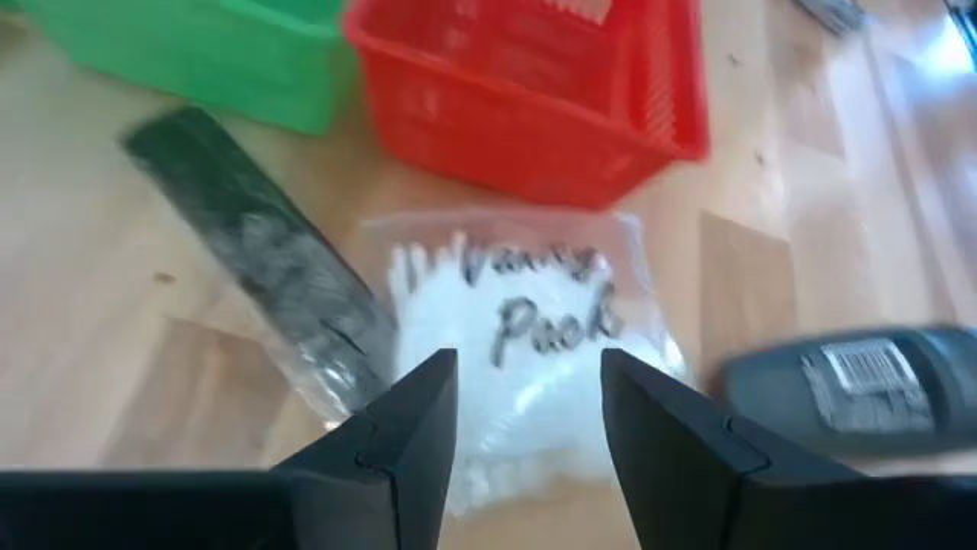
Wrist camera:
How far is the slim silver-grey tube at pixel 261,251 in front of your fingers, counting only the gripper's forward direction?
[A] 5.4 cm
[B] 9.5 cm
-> A
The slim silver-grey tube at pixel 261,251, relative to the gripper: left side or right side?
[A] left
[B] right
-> A
